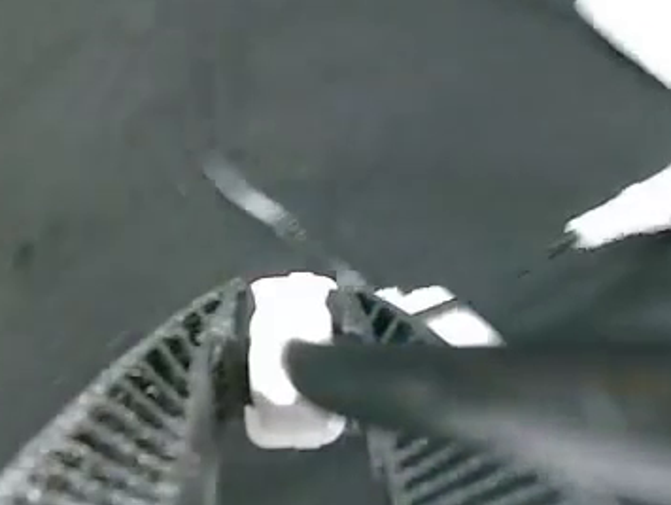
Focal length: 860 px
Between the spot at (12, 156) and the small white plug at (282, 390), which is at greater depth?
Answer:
the spot at (12, 156)
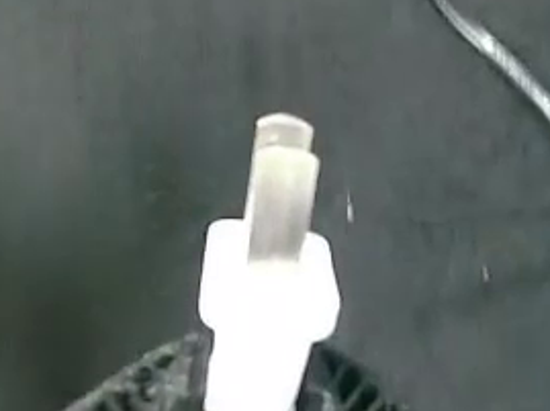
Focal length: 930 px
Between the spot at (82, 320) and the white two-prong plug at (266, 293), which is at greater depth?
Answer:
the spot at (82, 320)
